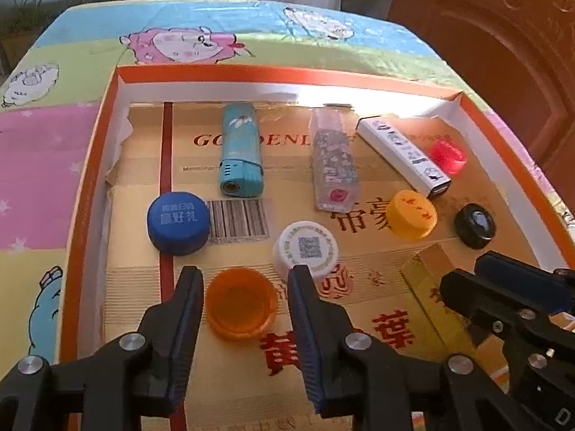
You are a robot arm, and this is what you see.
The white QR cap at [306, 250] remains still. In the picture, must the shallow orange-rimmed cardboard tray at [95, 154] travel down or up to get to it? down
Going by the photo, to move the shallow orange-rimmed cardboard tray at [95, 154] to where the white QR cap at [306, 250] is, would you go right or left? right
Is the blue cap at [177, 223] too wide for gripper fingers that max out at 5 centimeters? Write 1 for yes and 0 for no. 0
Which is it in the photo: is the gold rectangular box at [434, 283] to the left or to the right of the teal lighter? right
camera fixed. does the blue cap at [177, 223] move left or right to get centred horizontally? right
Which way, up or down in the image, would the gold rectangular box at [434, 283] have to slide to end up at the shallow orange-rimmed cardboard tray at [95, 154]? up
